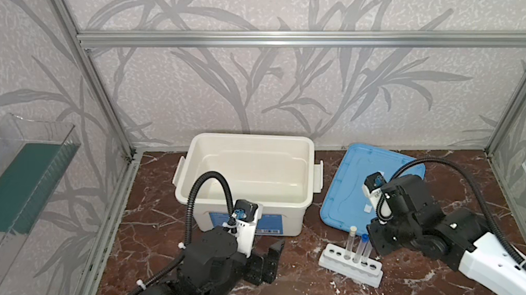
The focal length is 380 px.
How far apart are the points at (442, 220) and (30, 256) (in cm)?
85.0
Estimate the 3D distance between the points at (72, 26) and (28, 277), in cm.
60.0
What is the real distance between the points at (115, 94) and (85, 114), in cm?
11.0
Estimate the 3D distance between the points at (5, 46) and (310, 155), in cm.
69.2
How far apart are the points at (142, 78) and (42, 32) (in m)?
0.259
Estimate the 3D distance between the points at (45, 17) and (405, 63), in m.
0.903
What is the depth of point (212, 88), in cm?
111.6
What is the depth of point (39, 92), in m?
0.868
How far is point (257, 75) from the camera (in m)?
1.083
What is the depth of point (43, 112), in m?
0.880
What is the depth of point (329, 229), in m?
1.056
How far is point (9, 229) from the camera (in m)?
0.602
